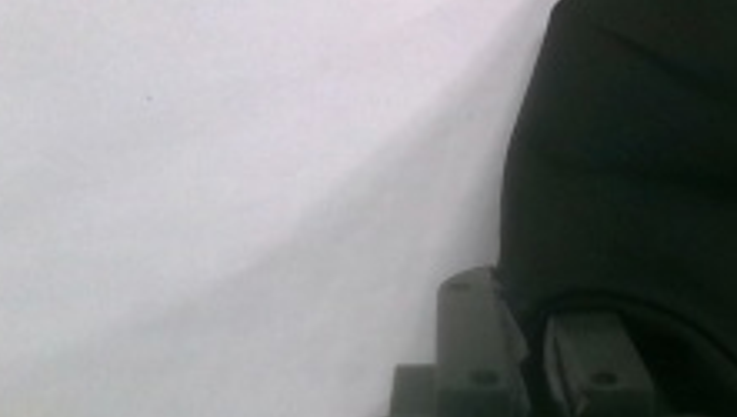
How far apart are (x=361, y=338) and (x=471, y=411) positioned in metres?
0.051

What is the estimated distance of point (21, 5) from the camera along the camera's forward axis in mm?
139

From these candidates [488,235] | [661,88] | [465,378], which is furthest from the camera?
[661,88]

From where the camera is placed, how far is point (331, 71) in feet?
0.490

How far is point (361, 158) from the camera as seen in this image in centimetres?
14.2

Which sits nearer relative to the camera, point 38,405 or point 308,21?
point 38,405

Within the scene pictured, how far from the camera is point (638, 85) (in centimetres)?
16.8

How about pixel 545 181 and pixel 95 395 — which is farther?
pixel 545 181

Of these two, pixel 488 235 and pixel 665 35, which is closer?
pixel 488 235

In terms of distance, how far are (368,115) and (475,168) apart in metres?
0.024

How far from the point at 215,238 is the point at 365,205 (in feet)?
0.092

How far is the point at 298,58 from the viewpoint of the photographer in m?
0.149

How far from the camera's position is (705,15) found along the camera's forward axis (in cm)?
18.5

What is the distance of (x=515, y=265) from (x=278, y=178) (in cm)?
4.7

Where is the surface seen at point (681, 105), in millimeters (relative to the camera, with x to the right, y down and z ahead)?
(75, -25, 169)

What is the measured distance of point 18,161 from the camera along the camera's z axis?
0.126m

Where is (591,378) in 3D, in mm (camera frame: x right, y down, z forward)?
(25, 19, 77)

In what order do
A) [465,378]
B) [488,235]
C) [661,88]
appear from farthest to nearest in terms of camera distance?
[661,88]
[488,235]
[465,378]

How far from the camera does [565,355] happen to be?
85mm

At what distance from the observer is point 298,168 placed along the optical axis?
0.138 m

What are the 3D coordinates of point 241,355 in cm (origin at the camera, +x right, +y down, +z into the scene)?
(-2.1, 2.4, 12.1)

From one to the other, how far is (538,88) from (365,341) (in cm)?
7.1

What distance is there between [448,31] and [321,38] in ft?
0.094
